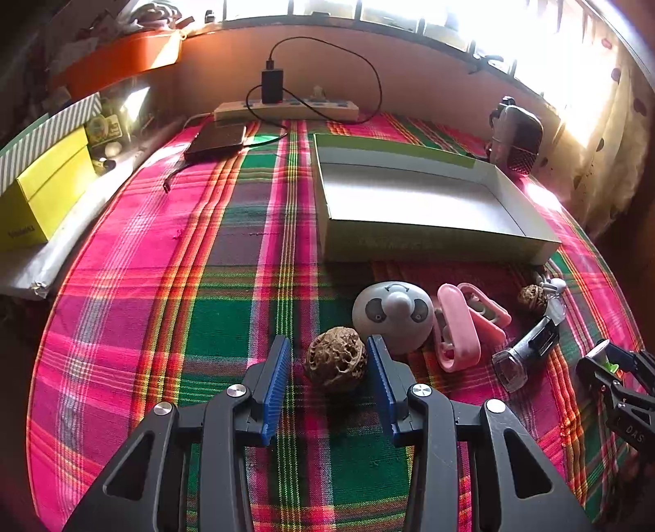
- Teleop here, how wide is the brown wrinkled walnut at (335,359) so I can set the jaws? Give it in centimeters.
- Probably around 2.7 cm.
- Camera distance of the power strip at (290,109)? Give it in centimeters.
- Looks like 35.8 cm.
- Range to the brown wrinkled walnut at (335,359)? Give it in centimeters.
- I'd estimate 10.1 cm.
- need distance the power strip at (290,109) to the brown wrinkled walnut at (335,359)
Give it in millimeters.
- About 417 mm.
